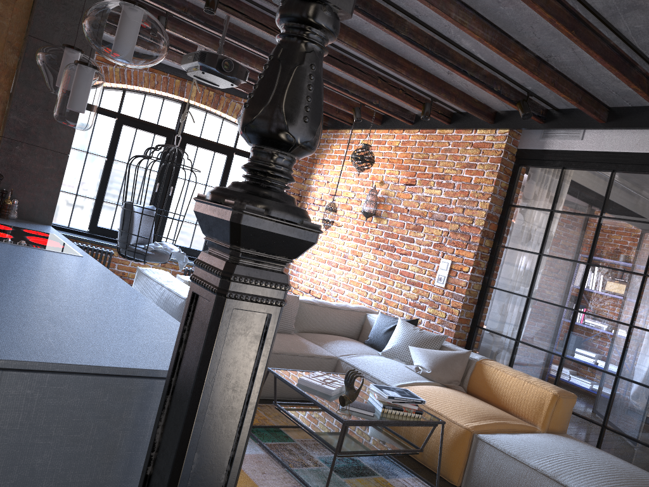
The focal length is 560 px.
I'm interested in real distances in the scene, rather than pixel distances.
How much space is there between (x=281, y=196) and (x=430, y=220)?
4.53m

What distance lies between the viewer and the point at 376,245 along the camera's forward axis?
601cm

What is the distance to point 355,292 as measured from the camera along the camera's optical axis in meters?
6.14

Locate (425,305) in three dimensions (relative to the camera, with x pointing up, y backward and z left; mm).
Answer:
(-555, -5308, -955)

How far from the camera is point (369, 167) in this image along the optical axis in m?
5.90

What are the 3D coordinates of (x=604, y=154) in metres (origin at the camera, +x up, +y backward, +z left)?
(0.73, -4.40, -2.20)

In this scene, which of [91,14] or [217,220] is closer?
[217,220]

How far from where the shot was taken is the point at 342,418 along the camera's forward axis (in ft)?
9.02

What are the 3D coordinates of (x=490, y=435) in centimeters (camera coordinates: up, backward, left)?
(-112, -336, -99)

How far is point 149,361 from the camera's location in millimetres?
1387

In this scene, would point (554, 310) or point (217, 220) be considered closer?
point (217, 220)

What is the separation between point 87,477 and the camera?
1.28 m

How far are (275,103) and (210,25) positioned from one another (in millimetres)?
3796

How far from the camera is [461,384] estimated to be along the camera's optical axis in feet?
14.3

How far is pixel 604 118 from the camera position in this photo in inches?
165

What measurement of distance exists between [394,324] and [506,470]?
76.7 inches

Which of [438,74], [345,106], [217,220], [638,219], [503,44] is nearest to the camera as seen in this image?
[217,220]

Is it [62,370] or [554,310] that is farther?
[554,310]

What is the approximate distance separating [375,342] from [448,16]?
2.79m

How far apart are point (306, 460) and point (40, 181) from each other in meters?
2.52

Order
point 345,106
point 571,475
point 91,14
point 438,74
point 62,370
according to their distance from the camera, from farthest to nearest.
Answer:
1. point 345,106
2. point 438,74
3. point 571,475
4. point 91,14
5. point 62,370

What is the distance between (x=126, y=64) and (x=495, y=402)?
3304 millimetres

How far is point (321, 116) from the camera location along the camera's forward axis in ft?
3.67
